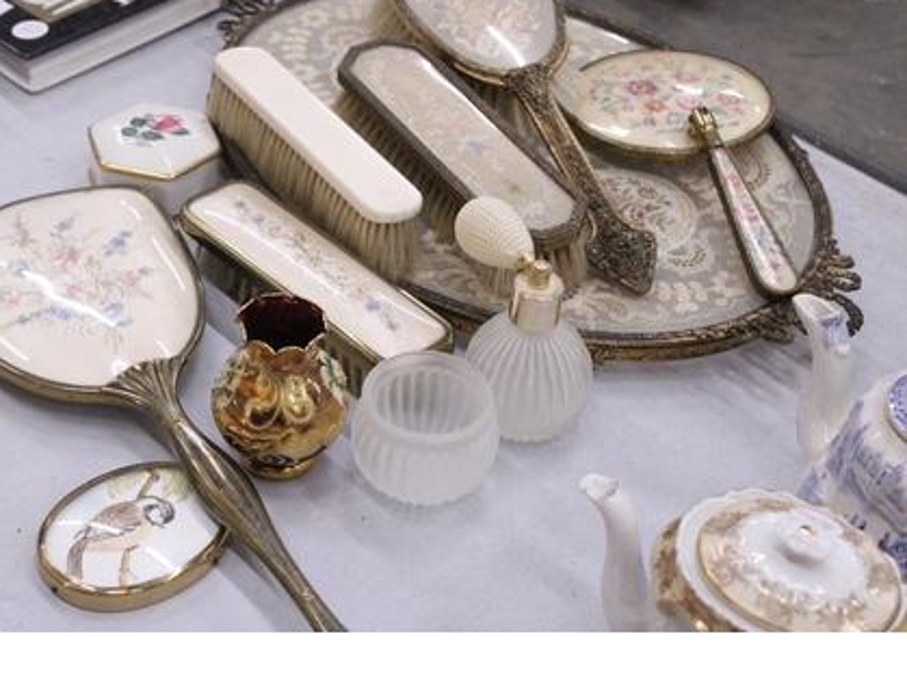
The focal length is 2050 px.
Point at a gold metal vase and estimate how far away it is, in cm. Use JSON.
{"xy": [280, 388], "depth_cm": 88.0}
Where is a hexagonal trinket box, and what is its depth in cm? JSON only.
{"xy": [156, 152], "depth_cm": 103.4}
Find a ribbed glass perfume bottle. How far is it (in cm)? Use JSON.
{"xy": [524, 332], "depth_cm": 91.4}
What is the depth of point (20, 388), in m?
0.95
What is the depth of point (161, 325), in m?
0.94
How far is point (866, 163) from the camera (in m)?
1.12
